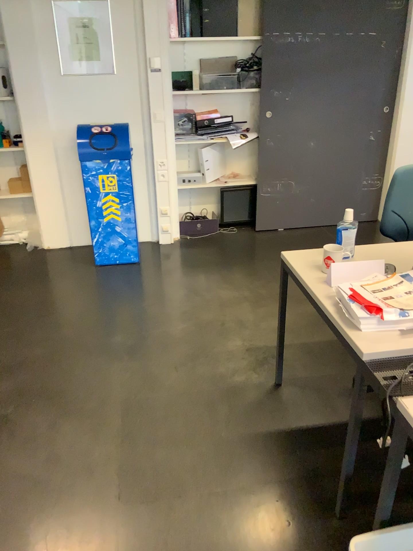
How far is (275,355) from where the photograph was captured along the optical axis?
2264 millimetres

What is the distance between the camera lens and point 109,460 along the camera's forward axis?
1934mm

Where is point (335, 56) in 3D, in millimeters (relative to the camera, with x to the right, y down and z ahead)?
(1090, -1789, 3840)

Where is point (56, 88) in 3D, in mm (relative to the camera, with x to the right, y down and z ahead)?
(-1162, -1406, 3557)

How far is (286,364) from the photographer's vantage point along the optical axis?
2.50 m

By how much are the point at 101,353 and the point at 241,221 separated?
2.35 meters

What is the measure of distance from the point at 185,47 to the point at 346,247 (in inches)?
110

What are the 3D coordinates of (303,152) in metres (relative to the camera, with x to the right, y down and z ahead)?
(0.89, -1.06, 4.15)

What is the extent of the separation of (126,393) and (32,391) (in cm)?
48

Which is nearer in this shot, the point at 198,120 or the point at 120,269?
the point at 120,269

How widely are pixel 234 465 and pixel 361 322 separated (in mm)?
855

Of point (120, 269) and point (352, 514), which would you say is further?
point (120, 269)

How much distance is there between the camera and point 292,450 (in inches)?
77.2

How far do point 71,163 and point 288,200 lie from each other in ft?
6.48

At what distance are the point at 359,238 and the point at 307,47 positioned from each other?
225 centimetres

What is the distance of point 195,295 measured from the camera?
327 centimetres

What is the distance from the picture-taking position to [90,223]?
3.67 meters

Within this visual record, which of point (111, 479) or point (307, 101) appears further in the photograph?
point (307, 101)

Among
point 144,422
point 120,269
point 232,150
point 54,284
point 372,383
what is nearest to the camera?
point 372,383

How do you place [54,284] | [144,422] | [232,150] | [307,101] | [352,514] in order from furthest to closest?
[232,150] → [307,101] → [54,284] → [144,422] → [352,514]

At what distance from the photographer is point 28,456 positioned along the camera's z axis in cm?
196

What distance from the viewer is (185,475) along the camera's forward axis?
6.08 feet

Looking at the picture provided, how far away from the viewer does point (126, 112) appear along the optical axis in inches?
148
